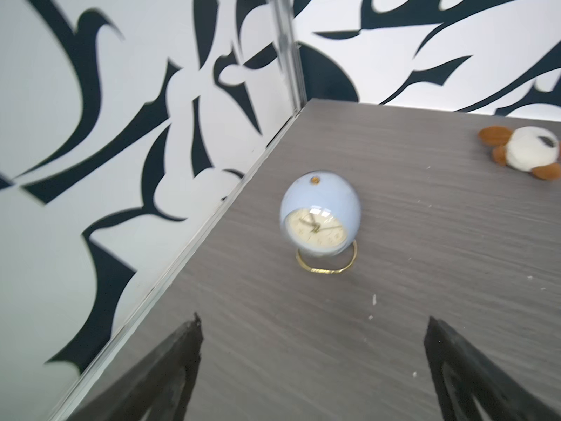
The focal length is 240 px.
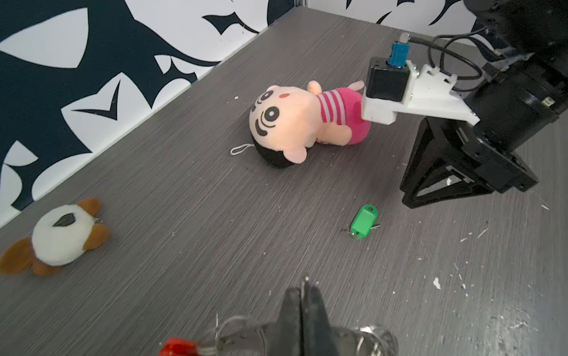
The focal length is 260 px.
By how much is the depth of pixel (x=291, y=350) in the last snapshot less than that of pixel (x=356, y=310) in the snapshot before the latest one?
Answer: 17.9 cm
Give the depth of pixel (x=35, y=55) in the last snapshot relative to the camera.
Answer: 36.8 cm
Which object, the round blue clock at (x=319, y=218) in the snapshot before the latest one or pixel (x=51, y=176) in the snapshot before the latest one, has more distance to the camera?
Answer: pixel (x=51, y=176) in the snapshot before the latest one
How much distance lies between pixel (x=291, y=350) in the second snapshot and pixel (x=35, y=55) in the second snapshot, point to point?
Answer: 49.8 cm
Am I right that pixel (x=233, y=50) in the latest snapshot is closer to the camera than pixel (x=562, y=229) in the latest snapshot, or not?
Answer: no
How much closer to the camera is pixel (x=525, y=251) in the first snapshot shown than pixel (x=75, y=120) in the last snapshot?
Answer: 20.6 cm
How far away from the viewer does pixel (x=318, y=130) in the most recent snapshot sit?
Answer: 36.1 cm
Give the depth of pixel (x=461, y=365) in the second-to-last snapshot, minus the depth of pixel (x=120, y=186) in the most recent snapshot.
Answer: -34.1 cm
